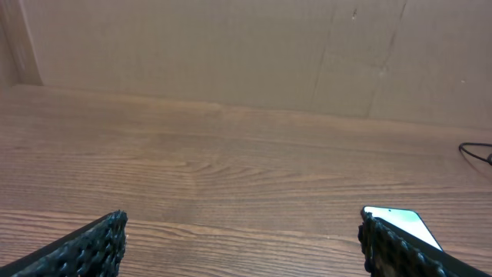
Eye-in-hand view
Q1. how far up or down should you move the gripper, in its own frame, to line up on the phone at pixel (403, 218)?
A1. down by 0.161 m

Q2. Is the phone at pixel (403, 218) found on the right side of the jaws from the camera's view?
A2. yes

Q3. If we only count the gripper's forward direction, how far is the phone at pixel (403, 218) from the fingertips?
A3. approximately 0.172 m

